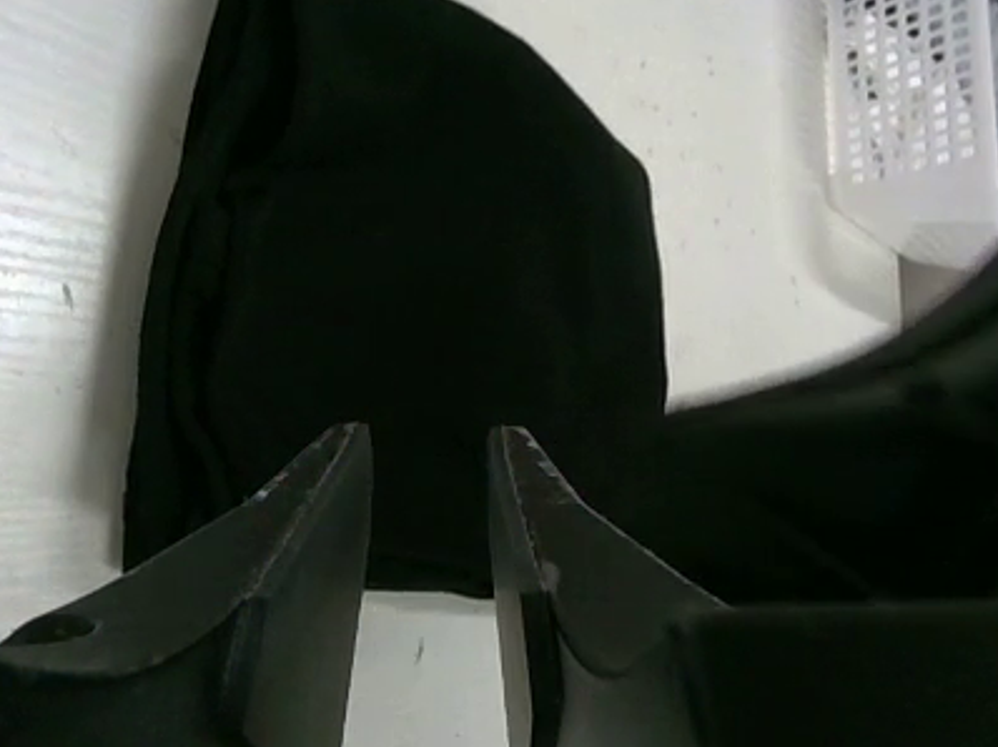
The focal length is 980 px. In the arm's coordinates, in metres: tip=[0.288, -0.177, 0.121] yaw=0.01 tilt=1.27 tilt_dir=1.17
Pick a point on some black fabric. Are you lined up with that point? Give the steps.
Black fabric: pixel (404, 249)
Spot straight below the gripper: (54, 474)
Offset right in the image ≈ 0.093 m
Offset up in the image ≈ 0.068 m
Image right, in the arm's axes = (cos(yaw), sin(yaw)) = (cos(0.01), sin(0.01)) = (1.000, 0.010)
Image up, in the arm's axes = (-sin(yaw), cos(yaw)) = (-0.010, 1.000)
Move = offset right · image right + offset up · image up = 0.093 · (1.000, 0.010) + 0.068 · (-0.010, 1.000) = (0.092, 0.069) m
Goal = tip + move = (0.288, -0.177) + (0.092, 0.069) = (0.380, -0.108) m
Distance to move = √(0.092² + 0.069²) = 0.115 m
Lined up (within 0.02 m)? 0.115 ≥ 0.02, so no
